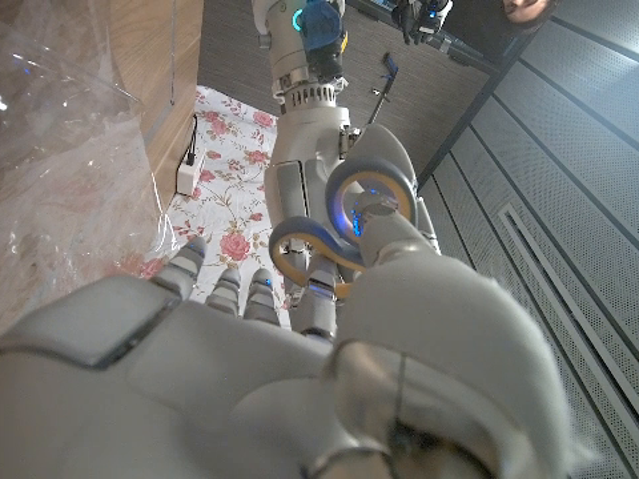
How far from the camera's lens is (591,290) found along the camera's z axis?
1.189m

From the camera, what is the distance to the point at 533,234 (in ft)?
4.789

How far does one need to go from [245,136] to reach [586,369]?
144.6 cm

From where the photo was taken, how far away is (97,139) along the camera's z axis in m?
0.273

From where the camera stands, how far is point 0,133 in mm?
199

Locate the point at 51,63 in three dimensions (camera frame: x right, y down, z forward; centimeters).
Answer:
(-22.1, -13.4, 23.1)

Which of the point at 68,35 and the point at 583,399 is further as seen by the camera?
the point at 583,399

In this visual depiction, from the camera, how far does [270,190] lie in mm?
238

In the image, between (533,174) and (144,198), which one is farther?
(533,174)

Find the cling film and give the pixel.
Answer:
(27, 174)

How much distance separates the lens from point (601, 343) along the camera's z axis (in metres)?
1.118

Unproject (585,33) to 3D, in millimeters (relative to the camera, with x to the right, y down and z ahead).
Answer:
(1212, -872, 1493)

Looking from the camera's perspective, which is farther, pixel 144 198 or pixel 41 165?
pixel 144 198

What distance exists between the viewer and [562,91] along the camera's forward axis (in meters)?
1.524

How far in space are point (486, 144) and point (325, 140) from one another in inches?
77.63

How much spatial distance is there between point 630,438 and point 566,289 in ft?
1.572

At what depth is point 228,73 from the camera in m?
1.774

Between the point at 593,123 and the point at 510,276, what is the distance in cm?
67.4
